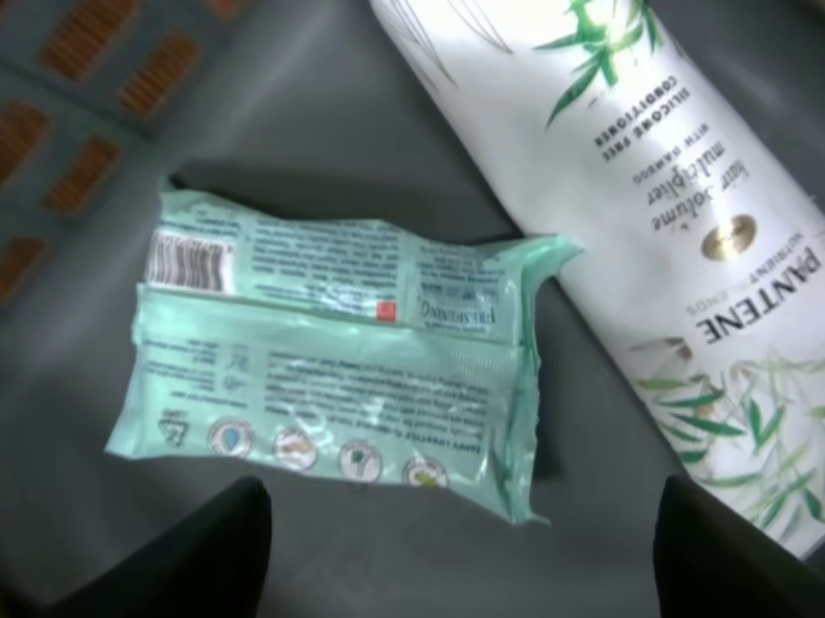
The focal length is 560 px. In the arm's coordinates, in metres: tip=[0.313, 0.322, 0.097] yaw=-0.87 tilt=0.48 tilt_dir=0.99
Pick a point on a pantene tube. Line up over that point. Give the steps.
Pantene tube: at (803, 395)
Spot straight below the gripper: (474, 445)
Error right in the picture: about 0.075 m
Error up in the picture: about 0.015 m
Picture right, in the arm's axes = (cos(yaw), sin(yaw)) = (cos(-0.87), sin(-0.87)) = (0.645, -0.764)
Picture up, in the arm's axes = (-sin(yaw), cos(yaw)) = (0.764, 0.645)
Move = error right * picture right + error up * picture up = 0.075 * (0.645, -0.764) + 0.015 * (0.764, 0.645) = (0.060, -0.048) m
New position = tip + move = (0.313, 0.322) + (0.060, -0.048) = (0.373, 0.274) m
Distance to move = sqrt(0.060^2 + (-0.048)^2) = 0.077 m
Lined up before the move (within 0.02 m)? 0.077 >= 0.02, so no
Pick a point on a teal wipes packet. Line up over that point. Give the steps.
Teal wipes packet: at (337, 366)
Spot straight below the gripper: (474, 445)
Error right in the picture: about -0.037 m
Error up in the picture: about 0.018 m
Picture right, in the arm's axes = (cos(yaw), sin(yaw)) = (cos(-0.87), sin(-0.87)) = (0.645, -0.764)
Picture up, in the arm's axes = (-sin(yaw), cos(yaw)) = (0.764, 0.645)
Move = error right * picture right + error up * picture up = -0.037 * (0.645, -0.764) + 0.018 * (0.764, 0.645) = (-0.010, 0.040) m
New position = tip + move = (0.313, 0.322) + (-0.010, 0.040) = (0.303, 0.362) m
Distance to move = sqrt((-0.010)^2 + 0.040^2) = 0.041 m
Lined up before the move (within 0.02 m)? 0.041 >= 0.02, so no
